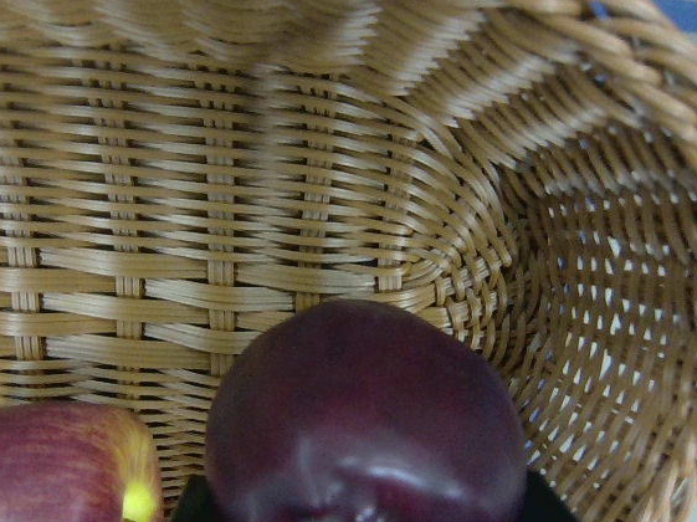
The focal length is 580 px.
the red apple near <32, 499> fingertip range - 8.8 centimetres.
